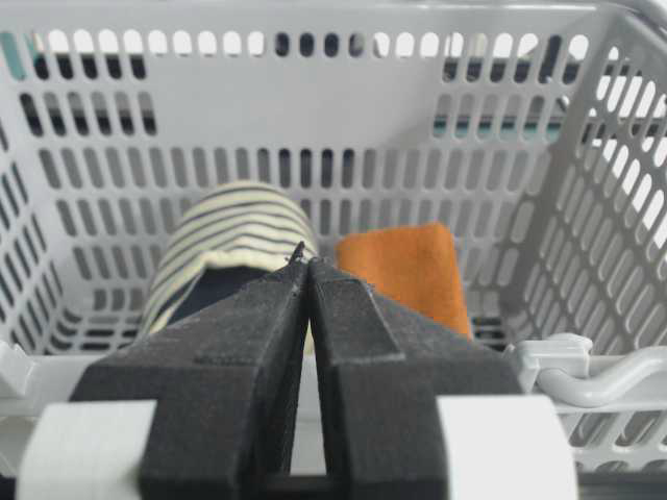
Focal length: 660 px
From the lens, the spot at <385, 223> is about 19.9in away.
